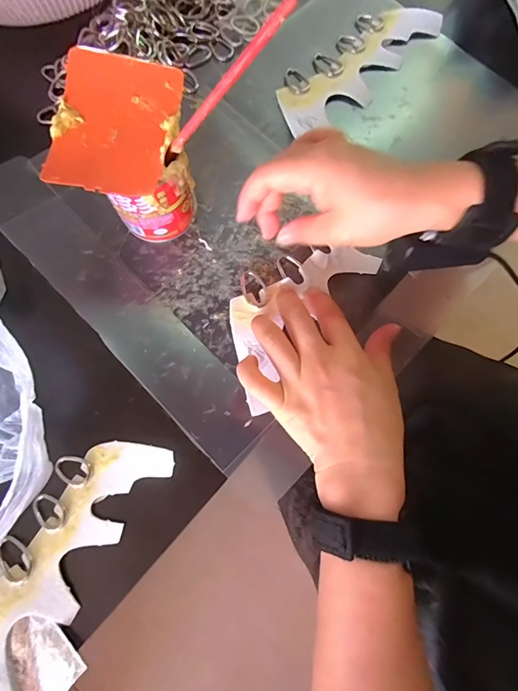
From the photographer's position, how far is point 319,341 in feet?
0.83

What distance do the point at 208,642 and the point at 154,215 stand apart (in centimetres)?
101.2

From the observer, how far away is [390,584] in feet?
0.69

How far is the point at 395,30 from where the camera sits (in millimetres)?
370

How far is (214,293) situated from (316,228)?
0.10 m

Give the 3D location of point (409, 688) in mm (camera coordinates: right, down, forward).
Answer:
(79, 180, 198)

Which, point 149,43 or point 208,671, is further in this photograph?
point 208,671

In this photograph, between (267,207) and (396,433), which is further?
(267,207)

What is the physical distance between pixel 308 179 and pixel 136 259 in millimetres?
161

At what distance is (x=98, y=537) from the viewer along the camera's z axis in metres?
0.27

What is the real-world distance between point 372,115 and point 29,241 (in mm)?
323

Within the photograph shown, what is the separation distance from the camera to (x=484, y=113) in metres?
0.36

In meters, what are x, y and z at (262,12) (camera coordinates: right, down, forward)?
(0.004, -0.330, 0.374)

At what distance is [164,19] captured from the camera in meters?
0.36

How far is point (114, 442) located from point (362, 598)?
0.19 meters

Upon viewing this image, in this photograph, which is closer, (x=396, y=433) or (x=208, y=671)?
(x=396, y=433)

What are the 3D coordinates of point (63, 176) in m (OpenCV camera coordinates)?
(-0.130, -0.112, 0.250)

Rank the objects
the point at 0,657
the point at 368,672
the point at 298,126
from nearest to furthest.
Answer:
the point at 368,672 → the point at 0,657 → the point at 298,126

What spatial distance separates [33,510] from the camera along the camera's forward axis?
0.889 ft

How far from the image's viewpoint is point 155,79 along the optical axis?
0.27 m

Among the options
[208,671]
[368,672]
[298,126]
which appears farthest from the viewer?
[208,671]

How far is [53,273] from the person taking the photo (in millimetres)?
300

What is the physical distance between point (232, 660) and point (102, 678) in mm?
297
